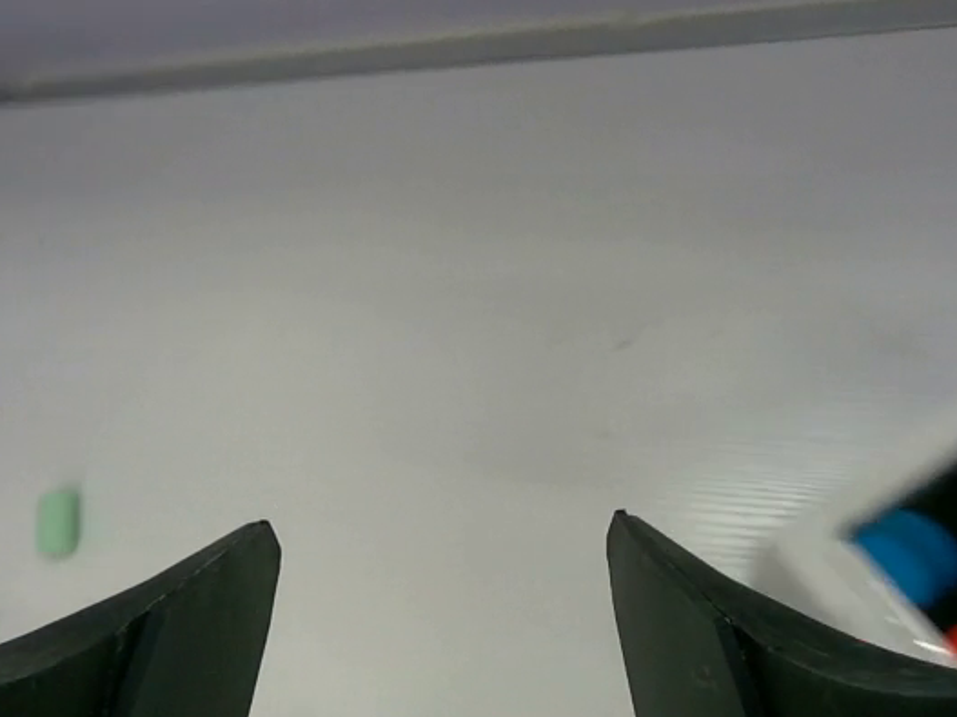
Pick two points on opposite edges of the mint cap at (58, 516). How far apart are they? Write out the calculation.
Actual size ≈ 4.6 cm
Opposite edges: (56, 560), (60, 489)
Apparent size = √((60 - 56)² + (560 - 489)²) = 71 px
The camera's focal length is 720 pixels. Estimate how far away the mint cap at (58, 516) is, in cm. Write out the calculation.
Distance from the camera = focal length · actual size / apparent size = 720 · 4.6 / 71 = 46.6 cm
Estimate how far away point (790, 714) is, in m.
0.067
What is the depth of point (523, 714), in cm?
33.9
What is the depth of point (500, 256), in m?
0.418
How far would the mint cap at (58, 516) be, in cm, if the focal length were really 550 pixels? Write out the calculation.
Distance from the camera = focal length · actual size / apparent size = 550 · 4.6 / 71 = 35.6 cm
